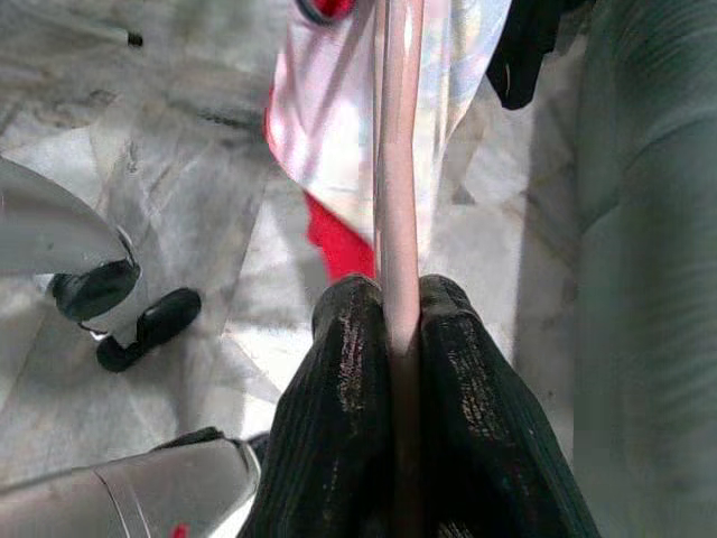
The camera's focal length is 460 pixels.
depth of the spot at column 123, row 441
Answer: about 710 mm
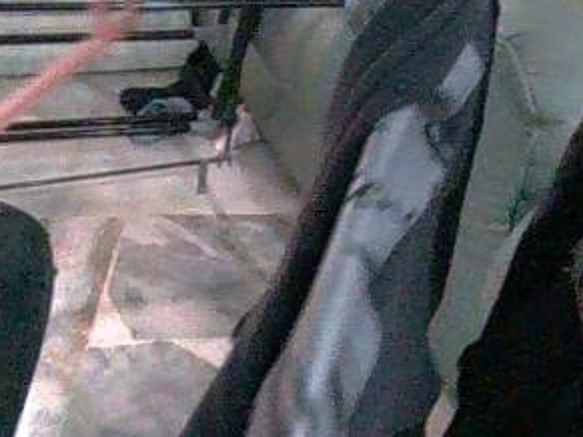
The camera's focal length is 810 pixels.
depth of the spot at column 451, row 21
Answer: about 243 mm
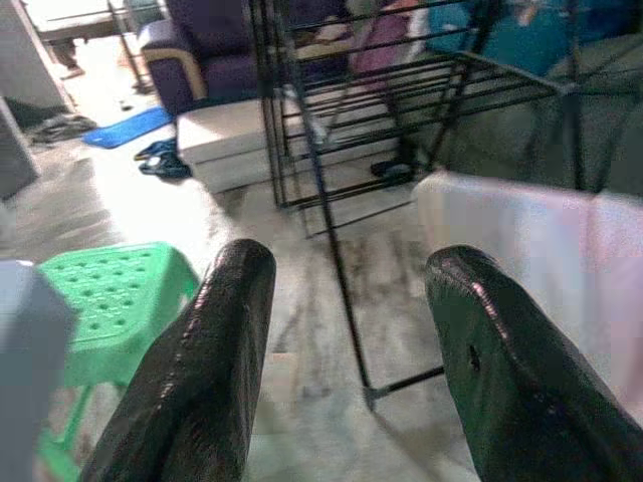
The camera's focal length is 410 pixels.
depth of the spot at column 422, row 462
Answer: about 735 mm
